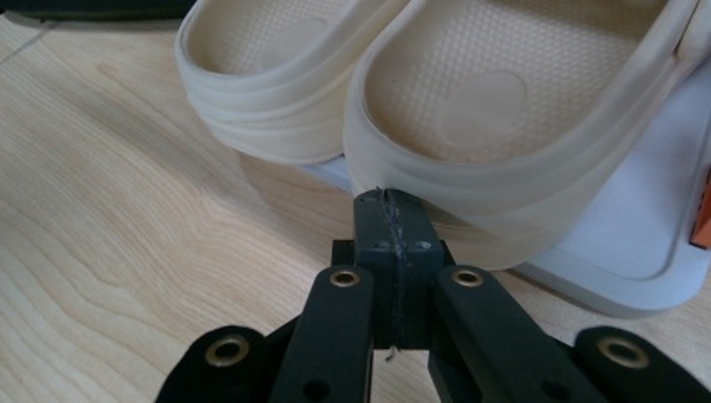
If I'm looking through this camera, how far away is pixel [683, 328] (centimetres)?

12.1 cm

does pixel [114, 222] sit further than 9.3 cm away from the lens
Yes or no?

Yes

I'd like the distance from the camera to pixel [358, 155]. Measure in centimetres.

9.7 cm

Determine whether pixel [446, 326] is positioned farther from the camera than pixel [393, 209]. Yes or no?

No

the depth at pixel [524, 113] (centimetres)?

12.2 cm

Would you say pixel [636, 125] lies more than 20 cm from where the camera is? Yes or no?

No

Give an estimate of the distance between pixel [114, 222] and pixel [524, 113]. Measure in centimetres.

19.4 cm

